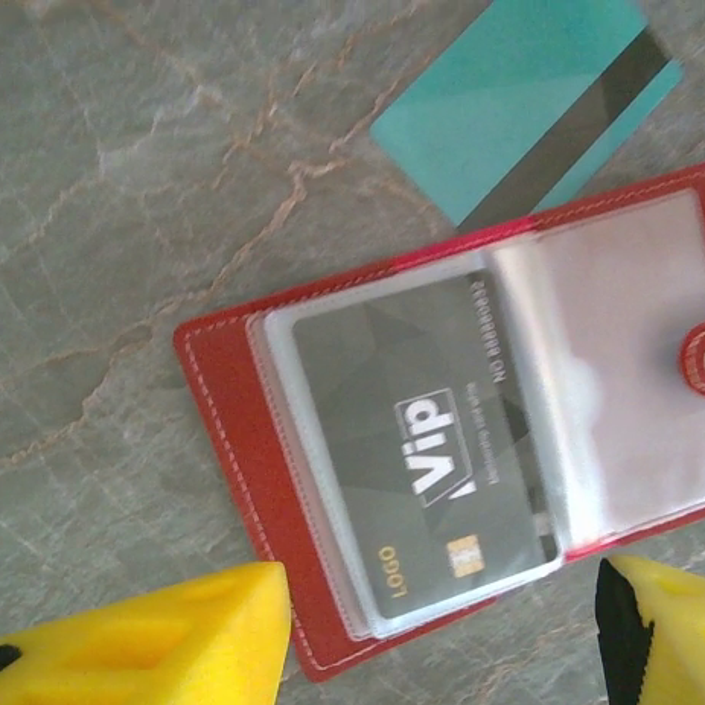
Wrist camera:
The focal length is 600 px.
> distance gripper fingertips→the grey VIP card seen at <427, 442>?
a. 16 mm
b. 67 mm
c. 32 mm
b
